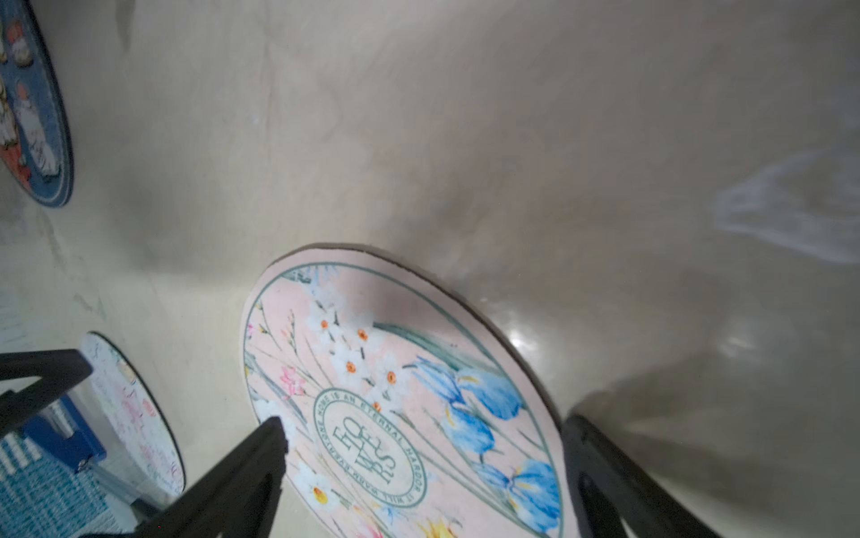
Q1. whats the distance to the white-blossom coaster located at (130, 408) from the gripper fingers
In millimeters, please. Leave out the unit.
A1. 377

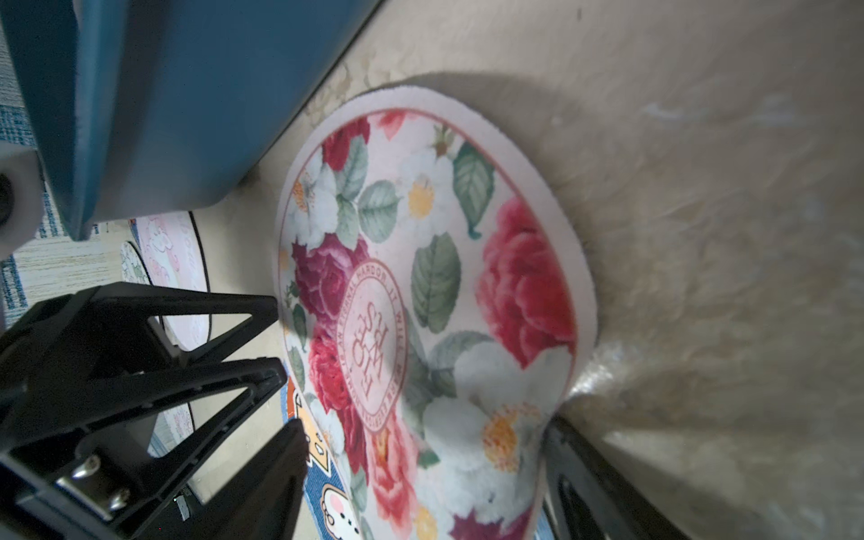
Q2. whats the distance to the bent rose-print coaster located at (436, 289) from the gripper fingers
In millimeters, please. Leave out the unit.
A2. 45

